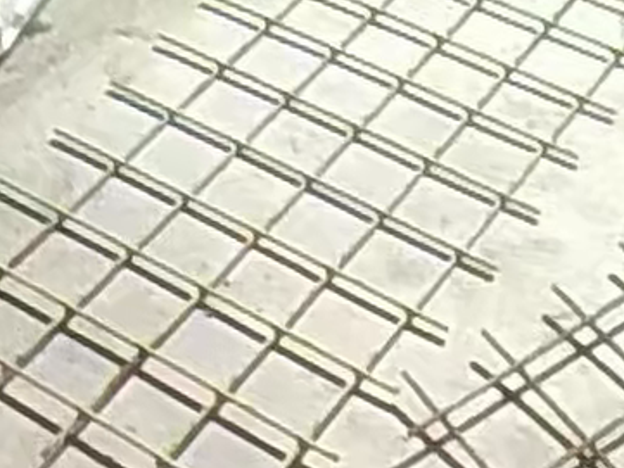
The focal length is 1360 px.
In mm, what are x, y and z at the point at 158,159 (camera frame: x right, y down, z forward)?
(-99, -48, 875)

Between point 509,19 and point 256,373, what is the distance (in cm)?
35.7

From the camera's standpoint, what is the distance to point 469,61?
0.937 metres

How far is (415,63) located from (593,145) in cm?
13.6

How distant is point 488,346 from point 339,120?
206mm

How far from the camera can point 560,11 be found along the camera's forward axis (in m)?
0.975

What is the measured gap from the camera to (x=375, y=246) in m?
0.828

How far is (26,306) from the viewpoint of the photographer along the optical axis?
0.796 meters

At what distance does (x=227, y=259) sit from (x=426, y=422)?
164 mm

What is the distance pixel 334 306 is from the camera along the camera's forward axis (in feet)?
2.601

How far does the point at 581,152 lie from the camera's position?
882mm

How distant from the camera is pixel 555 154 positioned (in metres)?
0.882

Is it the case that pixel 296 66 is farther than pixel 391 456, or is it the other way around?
pixel 296 66

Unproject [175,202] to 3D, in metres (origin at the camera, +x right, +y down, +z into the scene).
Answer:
(-0.085, -0.019, 0.849)

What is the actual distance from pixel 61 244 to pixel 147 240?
5.3 centimetres

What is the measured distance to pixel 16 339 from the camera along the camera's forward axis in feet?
2.550

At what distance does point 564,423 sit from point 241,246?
0.730 feet

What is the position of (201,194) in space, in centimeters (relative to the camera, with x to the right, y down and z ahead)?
(-6.9, -2.5, 85.3)

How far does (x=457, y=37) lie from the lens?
95.5cm
